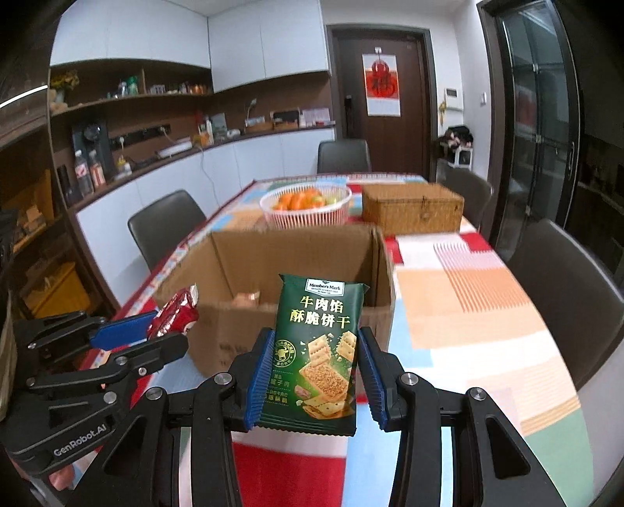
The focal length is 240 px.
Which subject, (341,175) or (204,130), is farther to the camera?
(204,130)

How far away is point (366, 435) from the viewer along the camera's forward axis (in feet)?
0.696

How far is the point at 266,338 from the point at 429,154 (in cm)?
248.6

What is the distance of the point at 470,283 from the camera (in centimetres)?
39.1

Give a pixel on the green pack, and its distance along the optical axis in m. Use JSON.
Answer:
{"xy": [318, 351], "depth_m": 0.109}

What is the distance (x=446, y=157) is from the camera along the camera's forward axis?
1.807 metres

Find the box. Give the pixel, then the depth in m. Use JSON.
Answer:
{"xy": [273, 250], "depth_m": 0.316}

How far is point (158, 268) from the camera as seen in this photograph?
0.535 meters

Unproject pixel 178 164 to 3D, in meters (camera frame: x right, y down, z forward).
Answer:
(-0.836, -0.635, 1.191)

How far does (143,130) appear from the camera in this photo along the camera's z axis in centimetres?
119.7

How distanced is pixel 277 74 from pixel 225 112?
72.9 cm

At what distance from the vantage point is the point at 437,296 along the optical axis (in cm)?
37.8

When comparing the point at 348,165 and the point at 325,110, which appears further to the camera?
the point at 325,110

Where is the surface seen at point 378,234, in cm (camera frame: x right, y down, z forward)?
(7.2, -3.8, 26.4)

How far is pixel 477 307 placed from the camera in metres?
0.340

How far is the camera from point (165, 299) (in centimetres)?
20.0

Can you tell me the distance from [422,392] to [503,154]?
6.631ft

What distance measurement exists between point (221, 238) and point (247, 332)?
0.169 meters

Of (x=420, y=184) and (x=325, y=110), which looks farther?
(x=325, y=110)
